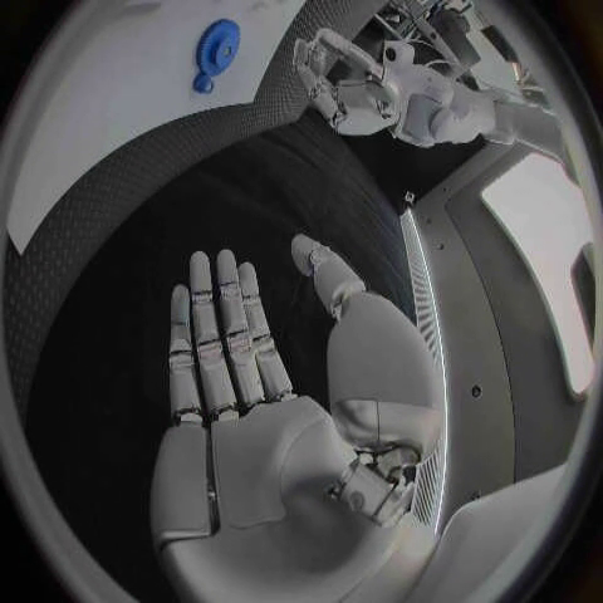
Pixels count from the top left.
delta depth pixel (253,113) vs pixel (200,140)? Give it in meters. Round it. roughly 0.08 m
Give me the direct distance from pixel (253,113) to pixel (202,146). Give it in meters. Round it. roughly 0.15 m
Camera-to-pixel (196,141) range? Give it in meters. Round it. roughly 0.19 m
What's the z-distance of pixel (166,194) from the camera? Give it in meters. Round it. roughly 0.19 m
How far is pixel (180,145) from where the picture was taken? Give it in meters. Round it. roughly 0.17 m
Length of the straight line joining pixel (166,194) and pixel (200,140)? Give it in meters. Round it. roughly 0.09 m
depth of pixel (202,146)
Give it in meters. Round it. roughly 0.22 m
